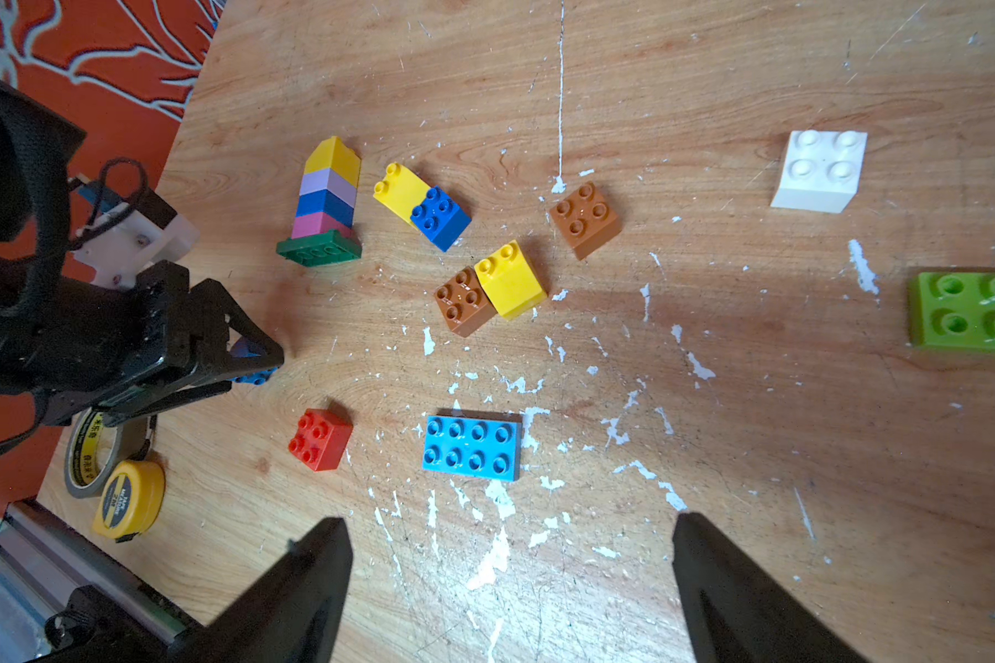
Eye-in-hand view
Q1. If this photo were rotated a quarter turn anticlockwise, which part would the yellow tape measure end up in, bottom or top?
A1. bottom

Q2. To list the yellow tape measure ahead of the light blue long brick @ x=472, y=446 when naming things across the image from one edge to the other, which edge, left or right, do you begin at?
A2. left

